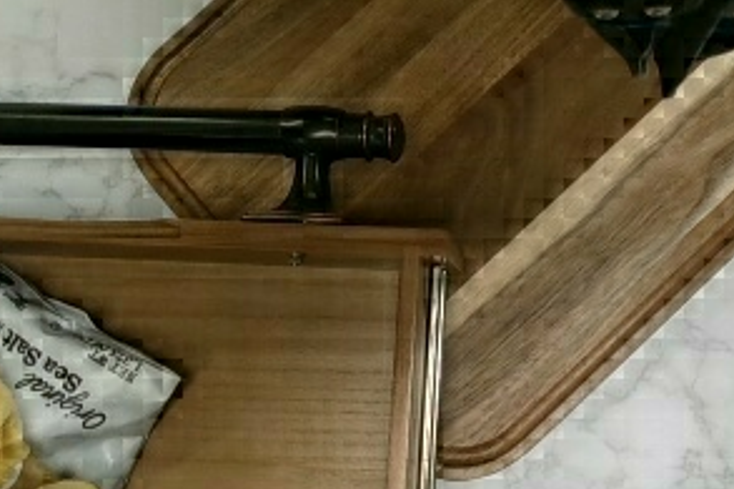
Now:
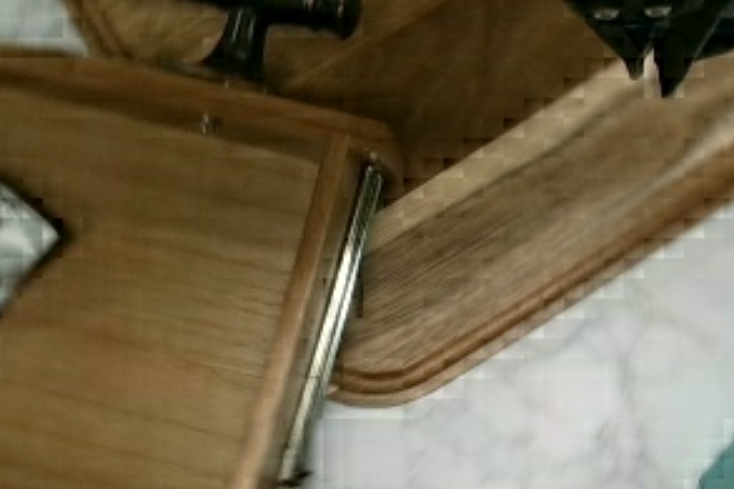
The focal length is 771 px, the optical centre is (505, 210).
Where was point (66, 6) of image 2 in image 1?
[144, 171]
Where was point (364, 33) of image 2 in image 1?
[407, 151]
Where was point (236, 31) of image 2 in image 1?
[305, 175]
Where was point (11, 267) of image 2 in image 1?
[144, 414]
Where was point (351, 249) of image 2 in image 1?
[434, 343]
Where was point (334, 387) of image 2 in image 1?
[439, 465]
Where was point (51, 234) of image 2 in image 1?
[172, 379]
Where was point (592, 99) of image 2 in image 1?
[613, 164]
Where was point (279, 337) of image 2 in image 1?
[393, 430]
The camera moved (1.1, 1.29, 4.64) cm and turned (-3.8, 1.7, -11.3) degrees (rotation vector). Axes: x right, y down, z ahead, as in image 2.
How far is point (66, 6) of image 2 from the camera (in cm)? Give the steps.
In image 1: (144, 171)
Lens distortion: small
With the camera's turn undone = (144, 171) rotated by (3.8, -1.7, 11.3) degrees = (133, 45)
Disparity in x = 133 - 66 = 67 px
Pixels from centre = 133 - 505 = -372 px
Depth = (focal length · move right - pixels from centre · move ahead) / disparity = (771 · 1.1 - (-372) · 4.64) / 67 = (848.1 - (-1726.08)) / 67 = 2574.18 / 67 = 38.4 cm
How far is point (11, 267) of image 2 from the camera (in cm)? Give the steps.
In image 1: (144, 414)
Lens distortion: small
With the camera's turn undone = (144, 414) rotated by (3.8, -1.7, 11.3) degrees = (92, 286)
Disparity in x = 92 - 11 = 81 px
Pixels from centre = 92 - 505 = -413 px
Depth = (focal length · move right - pixels from centre · move ahead) / disparity = (771 · 1.1 - (-413) · 4.64) / 81 = (848.1 - (-1916.32)) / 81 = 2764.42 / 81 = 34.1 cm
